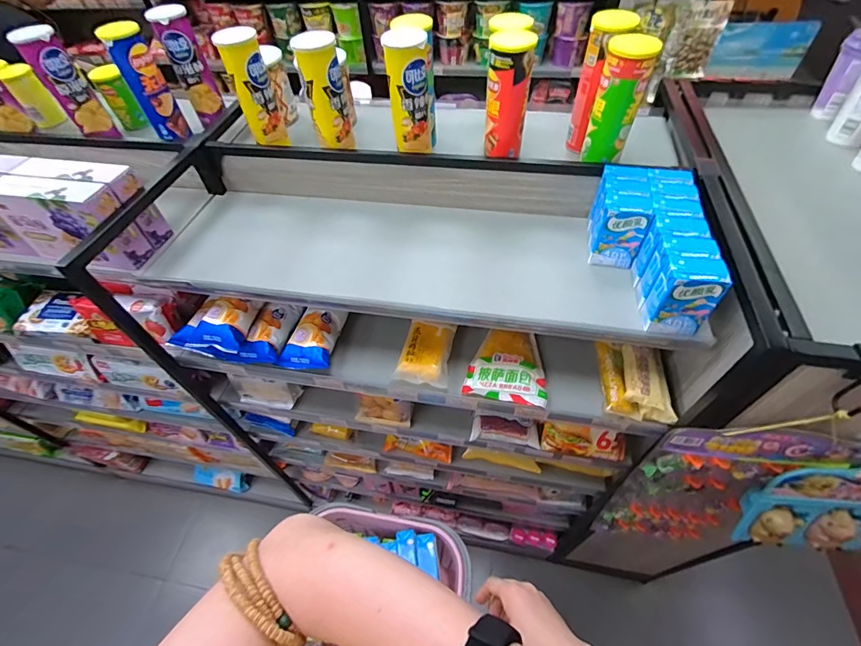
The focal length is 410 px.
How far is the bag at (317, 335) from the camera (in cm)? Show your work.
Opposite edges: (324, 308), (301, 370)
Real size ≈ 12.3 cm
Size in the image = √((324 − 301)² + (370 − 308)²) = 66 px
Distance from the camera = focal length × real size / size in the image = 410 × 12.3 / 66 = 76.4 cm
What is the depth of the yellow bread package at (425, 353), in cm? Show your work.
Opposite edges: (431, 321), (419, 385)
Real size ≈ 11.7 cm
Size in the image = √((431 − 419)² + (385 − 321)²) = 65 px
Distance from the camera = focal length × real size / size in the image = 410 × 11.7 / 65 = 73.8 cm
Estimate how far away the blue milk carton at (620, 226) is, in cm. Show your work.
Opposite edges: (620, 193), (620, 268)
Real size ≈ 11.8 cm
Size in the image = 268 − 193 = 75 px
Distance from the camera = focal length × real size / size in the image = 410 × 11.8 / 75 = 64.5 cm
